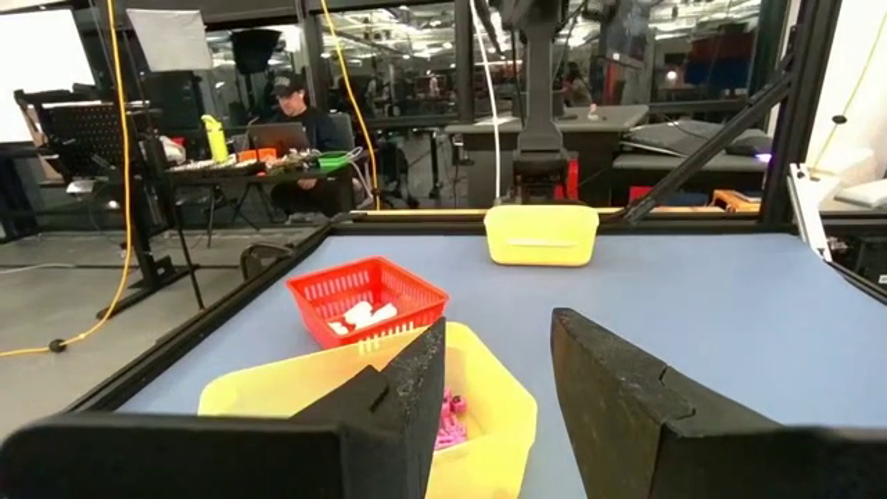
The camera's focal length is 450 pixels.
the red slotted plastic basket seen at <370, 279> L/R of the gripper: left
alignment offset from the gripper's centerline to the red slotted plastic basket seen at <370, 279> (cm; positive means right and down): (-10.1, 15.1)
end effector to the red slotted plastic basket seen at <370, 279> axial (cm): 38.8
